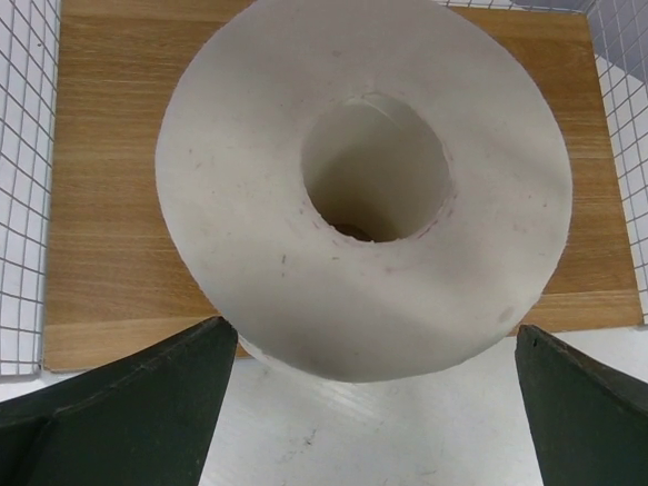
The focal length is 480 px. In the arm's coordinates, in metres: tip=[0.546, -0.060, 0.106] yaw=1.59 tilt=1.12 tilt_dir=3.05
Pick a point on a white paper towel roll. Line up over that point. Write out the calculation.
White paper towel roll: pixel (364, 278)
Going straight down, the gripper lands at: (370, 327)
Gap right in the image ≈ -0.008 m
Gap up in the image ≈ 0.007 m
Image right, in the arm's axes = (cos(yaw), sin(yaw)) = (cos(1.59), sin(1.59)) = (-0.019, 1.000)
Image up, in the arm's axes = (-sin(yaw), cos(yaw)) = (-1.000, -0.019)
Move = gap right × image right + gap up × image up = -0.008 × (-0.019, 1.000) + 0.007 × (-1.000, -0.019) = (-0.007, -0.008) m
New position = tip + move = (0.546, -0.060) + (-0.007, -0.008) = (0.539, -0.068) m
Distance to move = √((-0.007)² + (-0.008)²) = 0.011 m
Lined up to begin with (within 0.02 m)? 0.011 < 0.02, so yes
